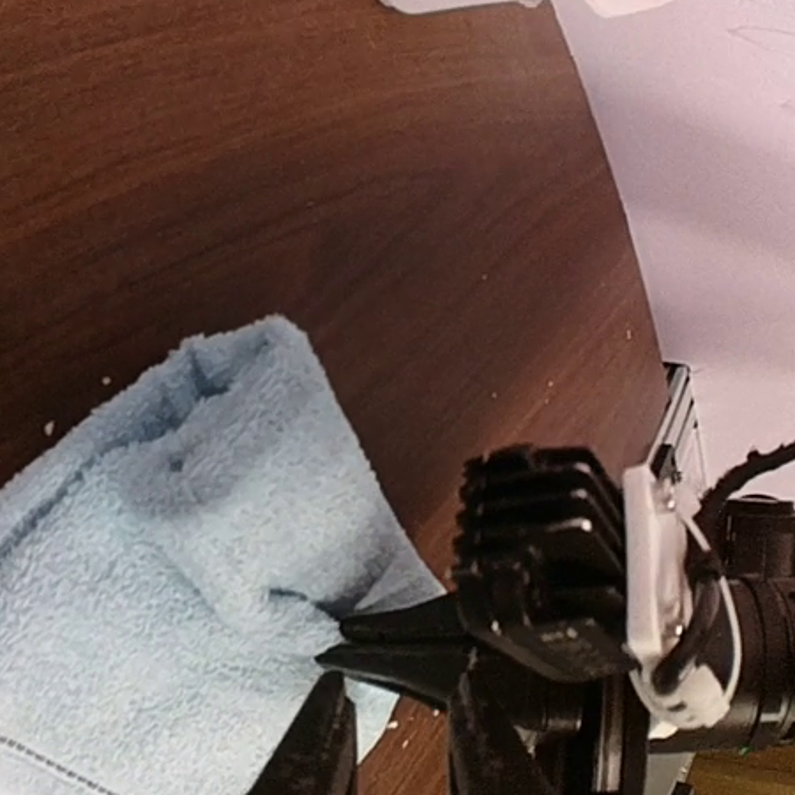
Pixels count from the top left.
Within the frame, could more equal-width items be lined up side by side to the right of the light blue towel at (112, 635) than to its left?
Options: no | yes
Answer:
yes
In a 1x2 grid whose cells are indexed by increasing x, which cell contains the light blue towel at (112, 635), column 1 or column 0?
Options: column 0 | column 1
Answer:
column 0
